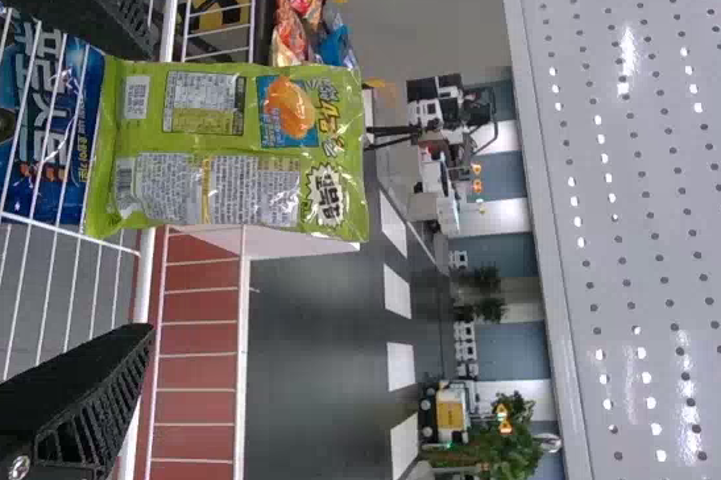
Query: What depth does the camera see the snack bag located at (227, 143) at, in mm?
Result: 426 mm
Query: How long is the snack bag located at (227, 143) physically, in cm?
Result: 22.2 cm
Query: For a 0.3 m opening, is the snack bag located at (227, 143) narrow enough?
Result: yes
